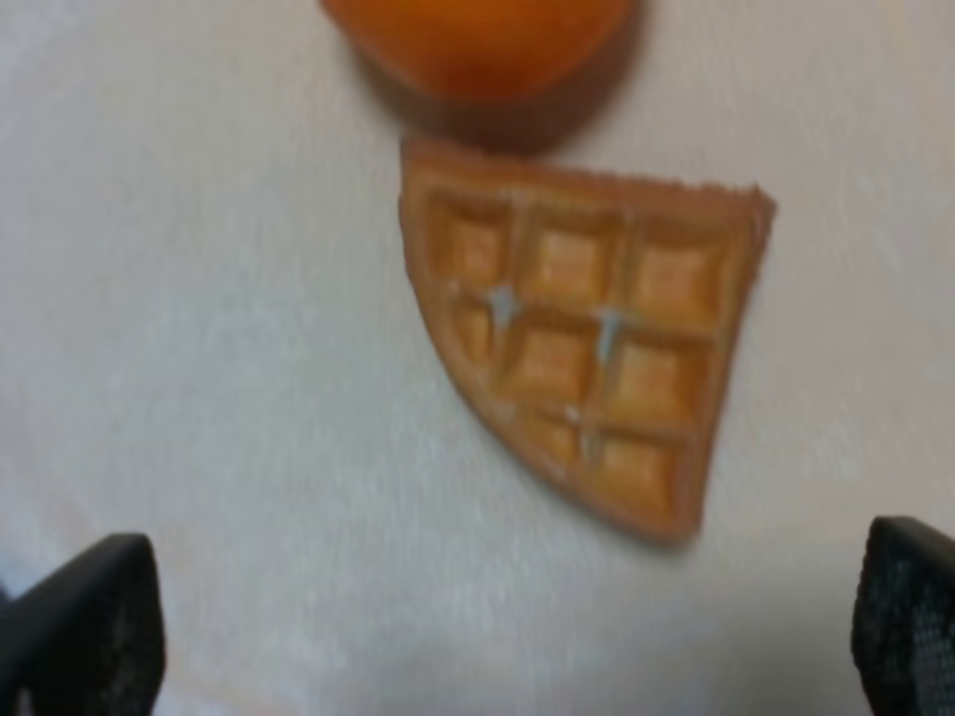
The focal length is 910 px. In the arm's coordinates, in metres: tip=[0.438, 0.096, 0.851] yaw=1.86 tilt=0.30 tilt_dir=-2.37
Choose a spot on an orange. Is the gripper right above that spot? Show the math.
Orange: at (478, 30)
Going straight down, the gripper lands at: (531, 448)
Offset right in the image: about -0.011 m
Offset up in the image: about 0.083 m
Image right, in the arm's axes = (cos(yaw), sin(yaw)) = (cos(1.86), sin(1.86)) = (-0.285, 0.958)
Image up, in the arm's axes = (-sin(yaw), cos(yaw)) = (-0.958, -0.285)
Move = offset right * image right + offset up * image up = -0.011 * (-0.285, 0.958) + 0.083 * (-0.958, -0.285) = (-0.076, -0.034) m
Target = tip + move = (0.438, 0.096) + (-0.076, -0.034) = (0.362, 0.062) m
Length of the move = sqrt((-0.076)^2 + (-0.034)^2) = 0.083 m
Lined up (within 0.02 m)? 0.083 >= 0.02, so no
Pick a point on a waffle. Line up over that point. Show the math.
Waffle: at (590, 366)
Going straight down, the gripper lands at: (531, 448)
Offset right in the image: about 0.013 m
Offset up in the image: about 0.018 m
Image right, in the arm's axes = (cos(yaw), sin(yaw)) = (cos(1.86), sin(1.86)) = (-0.285, 0.958)
Image up, in the arm's axes = (-sin(yaw), cos(yaw)) = (-0.958, -0.285)
Move = offset right * image right + offset up * image up = 0.013 * (-0.285, 0.958) + 0.018 * (-0.958, -0.285) = (-0.021, 0.007) m
Target = tip + move = (0.438, 0.096) + (-0.021, 0.007) = (0.417, 0.103) m
Length of the move = sqrt((-0.021)^2 + 0.007^2) = 0.022 m
Lined up already (within 0.02 m)? 0.022 >= 0.02, so no
